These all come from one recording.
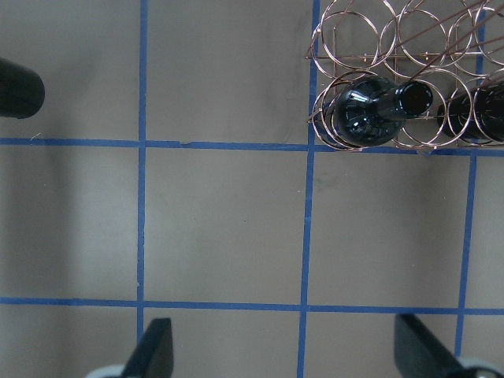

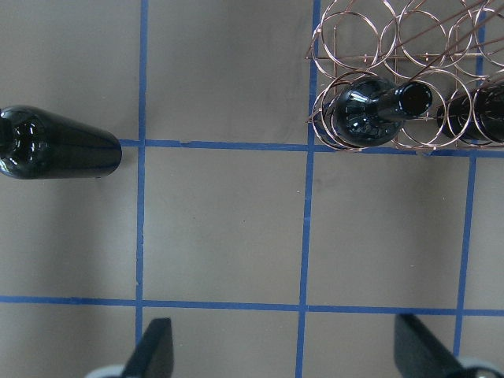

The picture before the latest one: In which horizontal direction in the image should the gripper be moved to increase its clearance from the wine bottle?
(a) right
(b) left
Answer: (b)
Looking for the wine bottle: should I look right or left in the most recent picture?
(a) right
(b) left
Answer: (b)
